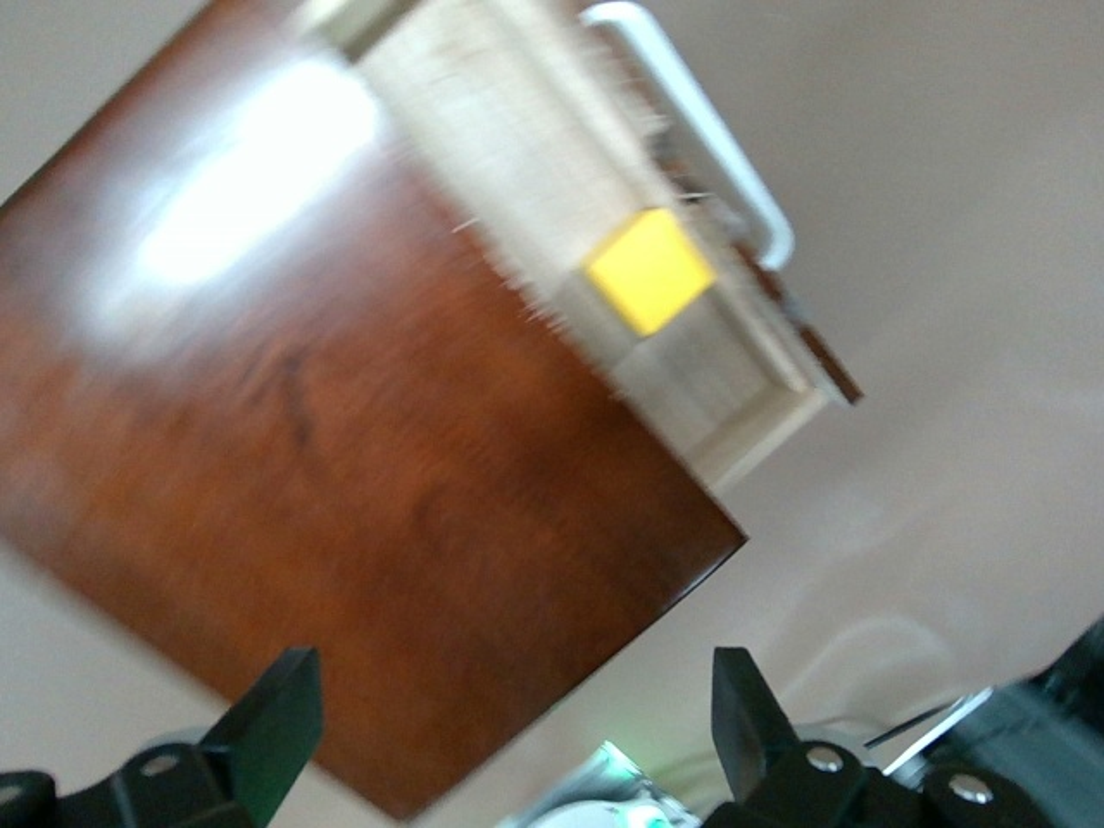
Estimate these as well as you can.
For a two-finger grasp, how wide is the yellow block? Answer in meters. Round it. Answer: About 0.05 m.
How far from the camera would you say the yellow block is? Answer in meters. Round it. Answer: Close to 0.35 m.
